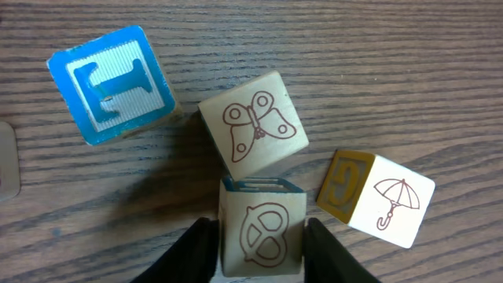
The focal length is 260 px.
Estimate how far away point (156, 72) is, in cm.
8.0
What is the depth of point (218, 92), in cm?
11.3
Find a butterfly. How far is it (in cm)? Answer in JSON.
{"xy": [253, 129], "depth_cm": 8.7}
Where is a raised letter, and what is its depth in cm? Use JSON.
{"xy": [110, 82], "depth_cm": 7.8}
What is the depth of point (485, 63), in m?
0.140
